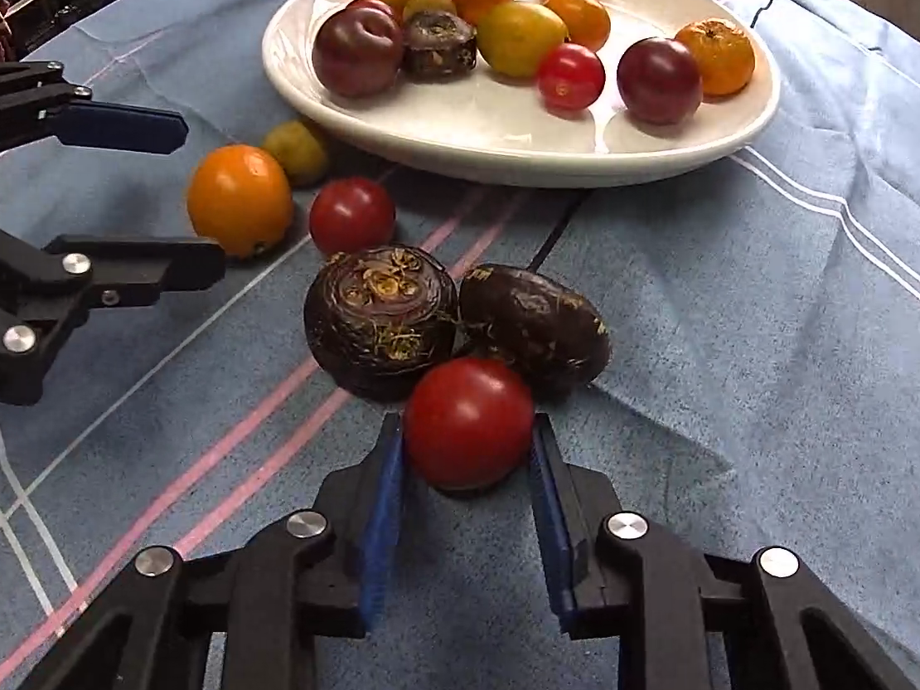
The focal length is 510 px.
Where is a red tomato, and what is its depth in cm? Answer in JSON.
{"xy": [351, 216], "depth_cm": 15.3}
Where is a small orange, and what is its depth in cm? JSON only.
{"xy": [241, 205], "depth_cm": 15.3}
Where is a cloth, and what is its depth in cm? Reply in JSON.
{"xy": [863, 366], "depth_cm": 14.2}
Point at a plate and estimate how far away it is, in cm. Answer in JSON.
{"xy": [481, 126], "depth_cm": 20.3}
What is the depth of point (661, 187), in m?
0.19
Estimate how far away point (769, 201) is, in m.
0.19
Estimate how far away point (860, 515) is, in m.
0.11
